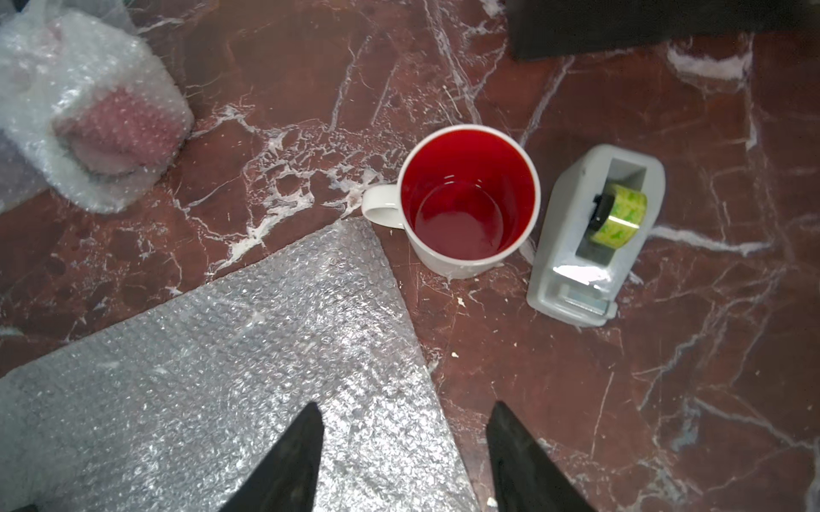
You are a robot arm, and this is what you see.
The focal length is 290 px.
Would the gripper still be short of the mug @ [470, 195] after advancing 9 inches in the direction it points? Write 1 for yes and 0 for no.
0
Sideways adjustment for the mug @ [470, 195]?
right: 2.2 inches
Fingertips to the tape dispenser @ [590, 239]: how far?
around 7.0 inches
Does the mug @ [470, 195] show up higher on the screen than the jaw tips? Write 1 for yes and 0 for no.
1
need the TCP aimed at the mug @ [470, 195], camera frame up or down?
up
